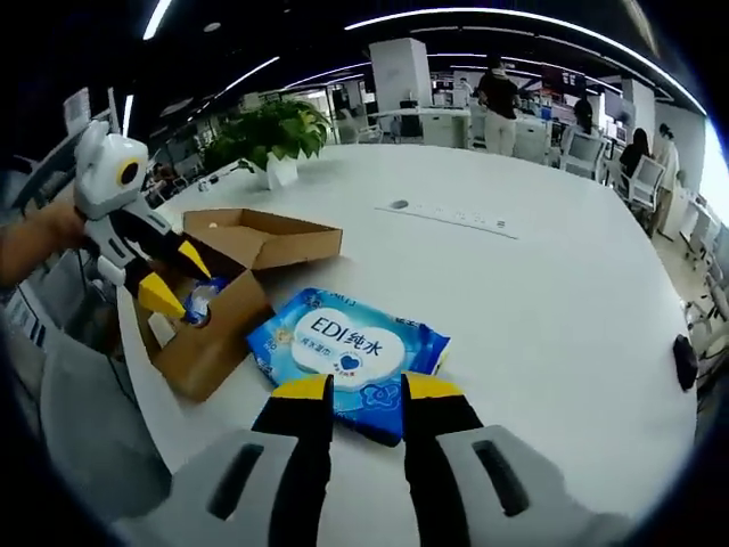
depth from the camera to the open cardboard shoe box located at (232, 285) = 8.7 inches
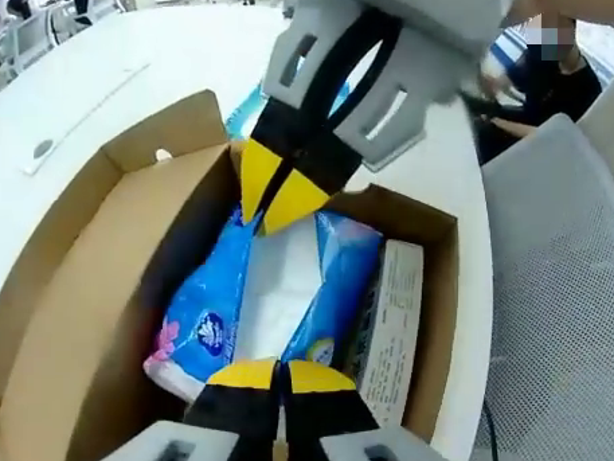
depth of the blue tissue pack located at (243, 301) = 5.3 inches
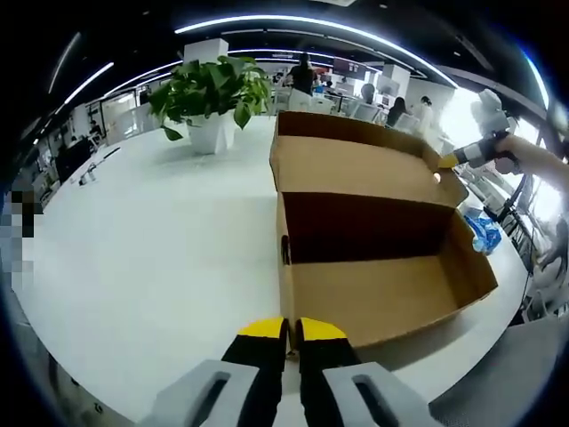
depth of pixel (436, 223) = 9.3 inches
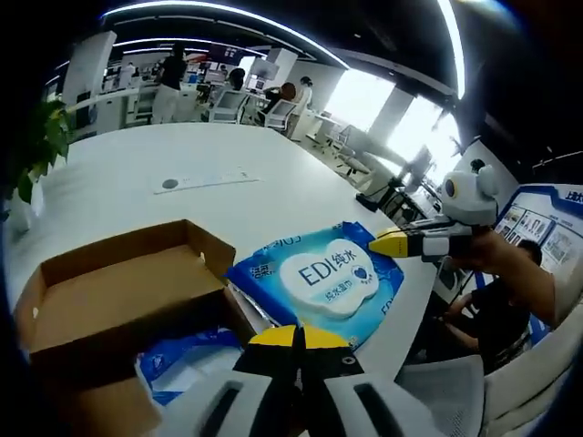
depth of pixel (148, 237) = 8.6 inches
